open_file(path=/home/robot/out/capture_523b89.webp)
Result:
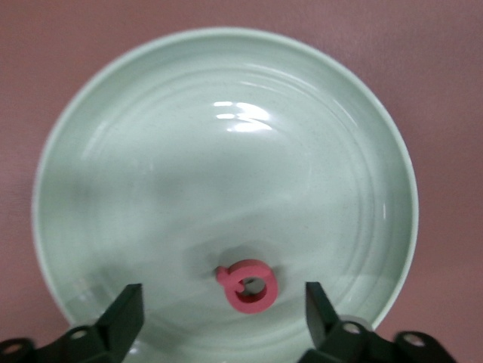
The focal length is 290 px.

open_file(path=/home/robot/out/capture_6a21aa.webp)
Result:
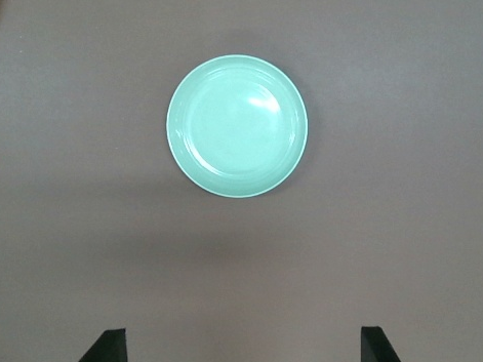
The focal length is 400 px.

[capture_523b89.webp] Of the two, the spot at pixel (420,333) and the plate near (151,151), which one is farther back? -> The plate near (151,151)
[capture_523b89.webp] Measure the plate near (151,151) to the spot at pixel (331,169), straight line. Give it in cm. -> 10.2 cm
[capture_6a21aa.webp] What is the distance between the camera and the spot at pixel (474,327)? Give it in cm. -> 58.9 cm
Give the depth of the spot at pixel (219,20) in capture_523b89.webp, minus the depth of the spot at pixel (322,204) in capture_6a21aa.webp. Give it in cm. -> -43.2 cm
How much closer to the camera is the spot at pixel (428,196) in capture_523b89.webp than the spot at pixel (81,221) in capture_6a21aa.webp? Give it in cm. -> 45.6 cm
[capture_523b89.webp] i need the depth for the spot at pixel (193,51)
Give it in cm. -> 13.9 cm
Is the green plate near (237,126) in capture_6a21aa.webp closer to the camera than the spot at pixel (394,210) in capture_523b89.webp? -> No
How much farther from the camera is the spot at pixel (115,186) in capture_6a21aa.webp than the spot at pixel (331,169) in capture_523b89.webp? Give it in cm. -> 45.0 cm
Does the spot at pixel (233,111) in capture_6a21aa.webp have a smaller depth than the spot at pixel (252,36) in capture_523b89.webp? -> No
